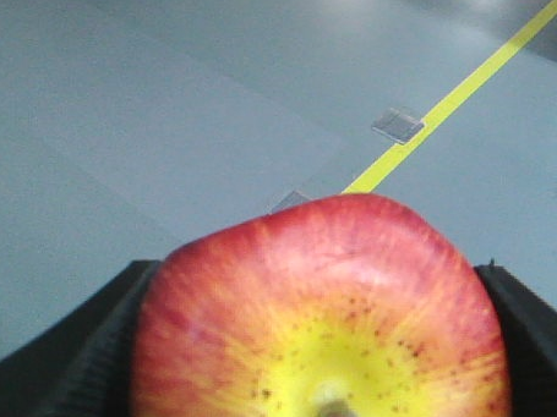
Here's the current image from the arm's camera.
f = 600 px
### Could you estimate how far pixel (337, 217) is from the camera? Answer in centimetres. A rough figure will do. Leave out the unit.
11

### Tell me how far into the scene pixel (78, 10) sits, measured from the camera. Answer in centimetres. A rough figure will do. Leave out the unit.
216

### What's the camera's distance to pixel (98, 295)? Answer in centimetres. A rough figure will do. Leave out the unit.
11

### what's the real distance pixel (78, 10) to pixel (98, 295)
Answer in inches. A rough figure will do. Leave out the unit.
90

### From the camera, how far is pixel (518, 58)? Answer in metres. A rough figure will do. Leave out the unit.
1.95

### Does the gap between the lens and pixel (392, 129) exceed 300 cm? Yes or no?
No

